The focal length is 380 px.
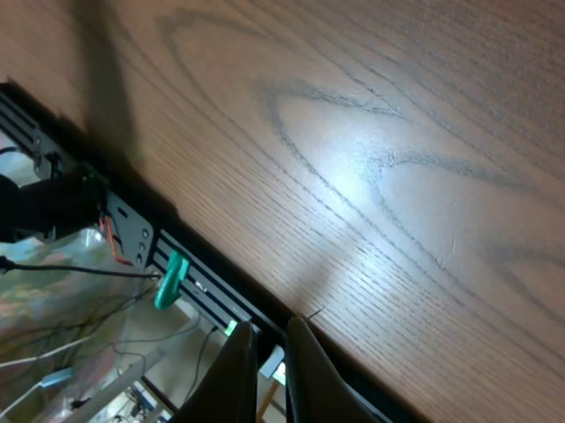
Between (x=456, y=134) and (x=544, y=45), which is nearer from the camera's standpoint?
(x=544, y=45)

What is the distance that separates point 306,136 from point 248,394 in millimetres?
238

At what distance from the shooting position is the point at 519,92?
0.21 meters

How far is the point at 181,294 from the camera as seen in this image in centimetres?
40.1

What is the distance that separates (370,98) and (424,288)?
141mm

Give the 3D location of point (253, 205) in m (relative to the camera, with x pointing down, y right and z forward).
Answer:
(-0.006, -0.025, 0.333)

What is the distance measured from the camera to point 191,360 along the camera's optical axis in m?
1.73

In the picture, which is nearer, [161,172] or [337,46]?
[337,46]

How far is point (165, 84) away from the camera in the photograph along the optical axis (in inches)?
13.27

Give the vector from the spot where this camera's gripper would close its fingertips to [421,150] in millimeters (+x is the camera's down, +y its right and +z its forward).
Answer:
(-73, 93, 153)

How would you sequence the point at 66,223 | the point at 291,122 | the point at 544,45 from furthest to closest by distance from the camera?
the point at 66,223
the point at 291,122
the point at 544,45

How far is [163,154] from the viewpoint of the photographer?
37.0 centimetres

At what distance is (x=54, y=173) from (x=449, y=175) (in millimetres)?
404

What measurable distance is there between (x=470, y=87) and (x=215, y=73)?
0.19m

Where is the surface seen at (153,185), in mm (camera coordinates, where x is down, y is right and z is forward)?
(-27, -134, 392)

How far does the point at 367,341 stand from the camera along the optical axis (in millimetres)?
322

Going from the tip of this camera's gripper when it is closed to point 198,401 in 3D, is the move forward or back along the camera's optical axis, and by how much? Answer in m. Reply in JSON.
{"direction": "back", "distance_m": 0.037}

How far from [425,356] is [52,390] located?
64.99 inches

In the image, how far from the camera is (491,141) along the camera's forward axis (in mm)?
226

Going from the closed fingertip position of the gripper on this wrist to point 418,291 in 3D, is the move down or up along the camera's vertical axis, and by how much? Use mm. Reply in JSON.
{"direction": "down", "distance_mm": 25}

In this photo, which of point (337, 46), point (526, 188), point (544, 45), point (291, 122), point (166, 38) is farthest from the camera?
point (166, 38)

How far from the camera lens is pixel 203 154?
13.50 inches

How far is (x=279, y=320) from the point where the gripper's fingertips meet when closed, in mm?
262

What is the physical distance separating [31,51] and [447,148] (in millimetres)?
454

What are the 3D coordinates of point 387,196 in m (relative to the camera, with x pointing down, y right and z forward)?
(-0.010, 0.073, 0.270)

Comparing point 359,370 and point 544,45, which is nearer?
point 544,45

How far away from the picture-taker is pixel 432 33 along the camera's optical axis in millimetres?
222
